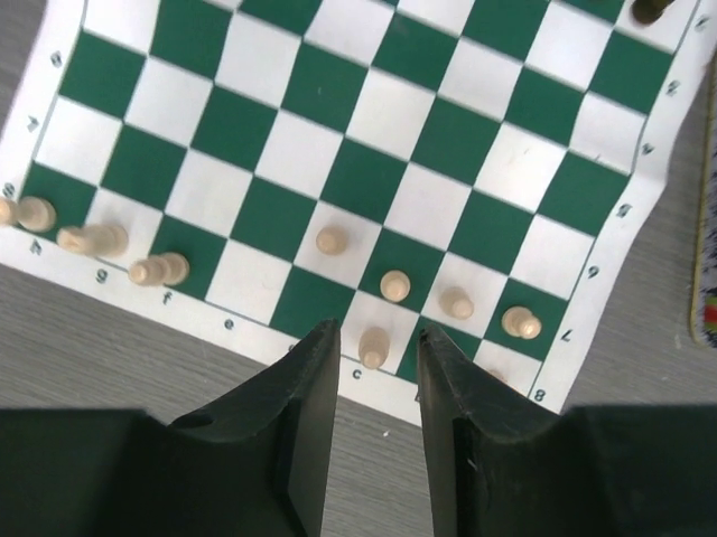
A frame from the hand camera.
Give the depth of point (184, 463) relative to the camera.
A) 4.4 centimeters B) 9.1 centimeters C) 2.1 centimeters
A)

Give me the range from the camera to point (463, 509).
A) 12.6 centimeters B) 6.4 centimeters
B)

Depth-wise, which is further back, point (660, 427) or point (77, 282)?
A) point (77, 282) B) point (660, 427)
A)

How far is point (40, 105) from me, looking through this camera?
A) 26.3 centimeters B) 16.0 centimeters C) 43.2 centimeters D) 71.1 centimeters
A)

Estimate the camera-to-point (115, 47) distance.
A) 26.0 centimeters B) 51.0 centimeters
A)

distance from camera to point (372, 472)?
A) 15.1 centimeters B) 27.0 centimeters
B)

